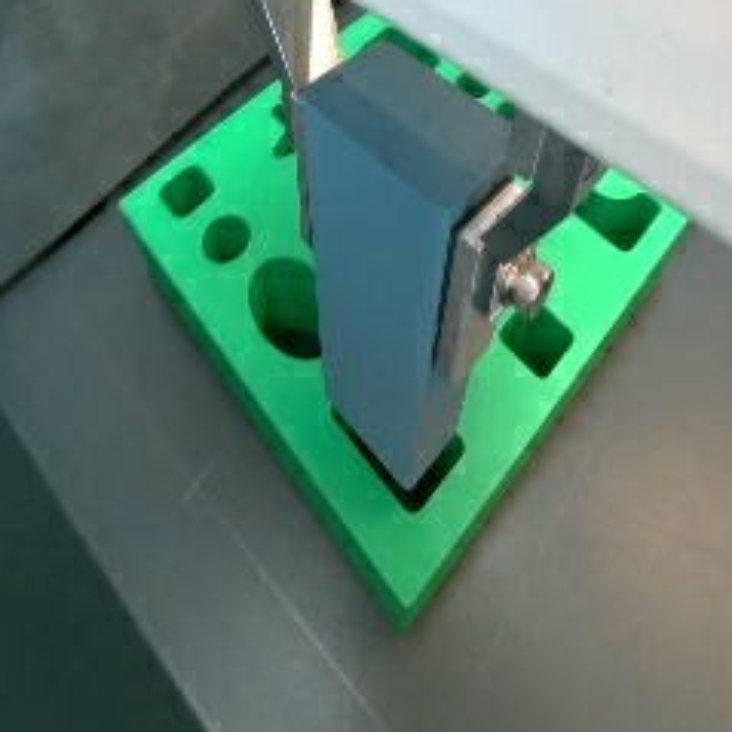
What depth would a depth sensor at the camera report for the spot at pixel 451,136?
~5in
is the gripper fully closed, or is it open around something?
open around a block
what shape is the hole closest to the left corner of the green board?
square with rounded corners
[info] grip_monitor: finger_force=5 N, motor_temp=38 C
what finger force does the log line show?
the log line shows a finger force of 5 N.
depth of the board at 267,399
~9in
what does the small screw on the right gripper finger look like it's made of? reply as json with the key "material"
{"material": "metal"}
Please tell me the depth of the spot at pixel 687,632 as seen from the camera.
~9in
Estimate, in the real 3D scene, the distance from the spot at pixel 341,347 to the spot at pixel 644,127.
~4in
